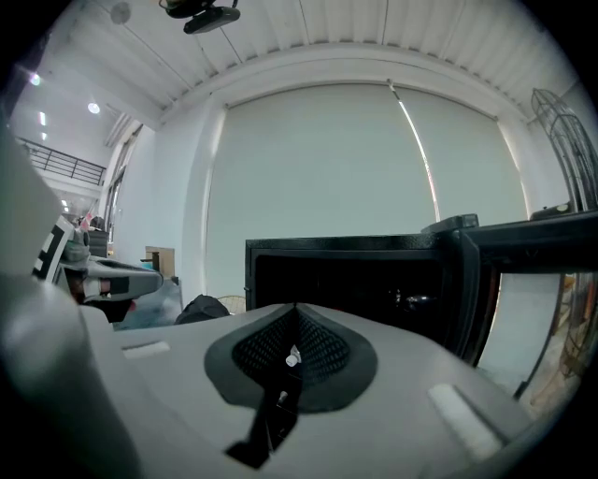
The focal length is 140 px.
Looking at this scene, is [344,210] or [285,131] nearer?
[344,210]

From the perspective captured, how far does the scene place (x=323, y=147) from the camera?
923 mm

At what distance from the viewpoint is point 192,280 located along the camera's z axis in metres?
0.961

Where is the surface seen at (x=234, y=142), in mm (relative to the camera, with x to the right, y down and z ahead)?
(-576, -867, 1120)

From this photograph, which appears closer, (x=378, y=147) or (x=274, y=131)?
(x=378, y=147)

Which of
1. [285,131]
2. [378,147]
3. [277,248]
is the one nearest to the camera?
[277,248]

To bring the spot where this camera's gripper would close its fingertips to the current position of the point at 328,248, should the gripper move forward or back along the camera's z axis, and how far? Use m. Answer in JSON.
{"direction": "forward", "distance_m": 0.110}

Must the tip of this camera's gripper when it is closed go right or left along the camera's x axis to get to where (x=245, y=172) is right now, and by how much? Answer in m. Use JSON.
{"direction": "left", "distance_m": 0.402}

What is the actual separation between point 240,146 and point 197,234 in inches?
33.71

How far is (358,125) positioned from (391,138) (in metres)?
0.269

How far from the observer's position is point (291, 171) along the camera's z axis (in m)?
0.962

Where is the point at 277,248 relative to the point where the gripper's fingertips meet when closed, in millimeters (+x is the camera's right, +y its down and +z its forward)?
(-29, -28, 163)

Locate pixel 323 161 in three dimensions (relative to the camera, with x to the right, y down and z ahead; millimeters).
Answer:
(199, -521, 916)

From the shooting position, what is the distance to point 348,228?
2.794 feet

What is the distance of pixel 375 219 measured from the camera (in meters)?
0.816

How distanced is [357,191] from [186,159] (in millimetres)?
1433

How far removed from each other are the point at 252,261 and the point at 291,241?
0.111 m

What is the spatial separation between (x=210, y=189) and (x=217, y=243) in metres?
0.506

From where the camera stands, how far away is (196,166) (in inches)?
39.11

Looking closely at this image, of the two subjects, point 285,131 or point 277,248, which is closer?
point 277,248

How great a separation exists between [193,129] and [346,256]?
5.673ft

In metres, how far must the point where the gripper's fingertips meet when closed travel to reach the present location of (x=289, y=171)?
1.003

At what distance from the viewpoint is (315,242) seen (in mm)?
228

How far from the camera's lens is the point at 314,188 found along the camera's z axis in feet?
3.008

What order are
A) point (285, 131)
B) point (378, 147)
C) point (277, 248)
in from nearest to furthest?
point (277, 248) → point (378, 147) → point (285, 131)

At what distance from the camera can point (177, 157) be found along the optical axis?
1.018 metres

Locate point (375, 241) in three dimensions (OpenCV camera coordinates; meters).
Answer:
(0.111, 0.009, 0.181)
